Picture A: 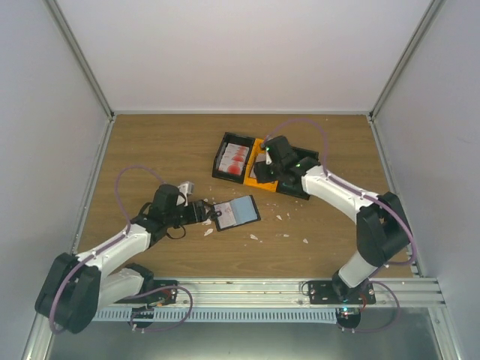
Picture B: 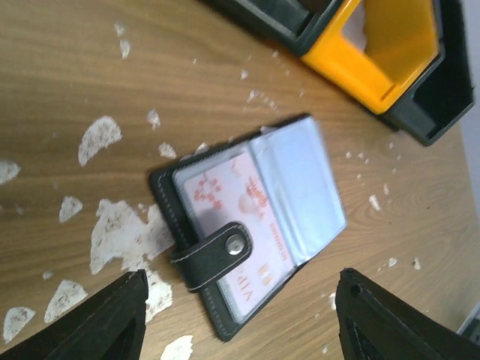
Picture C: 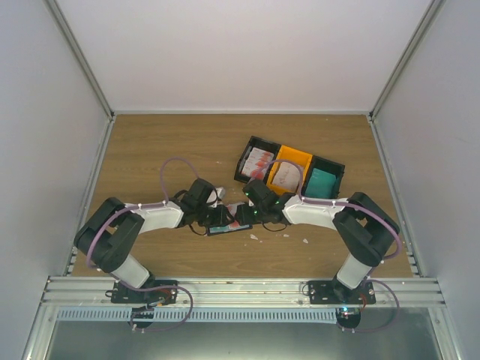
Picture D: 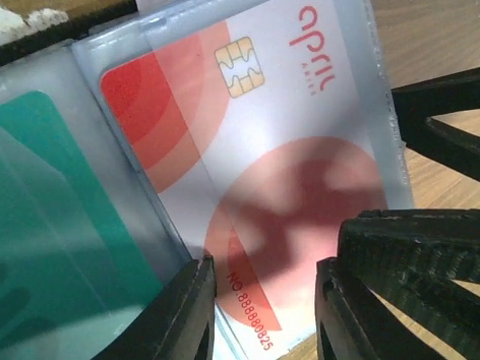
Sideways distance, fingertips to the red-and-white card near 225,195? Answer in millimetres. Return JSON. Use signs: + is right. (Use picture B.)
{"right_mm": -9}
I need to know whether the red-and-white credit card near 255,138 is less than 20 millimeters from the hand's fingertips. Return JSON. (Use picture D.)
{"answer": false}
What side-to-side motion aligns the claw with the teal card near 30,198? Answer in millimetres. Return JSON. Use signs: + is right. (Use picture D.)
{"right_mm": -41}
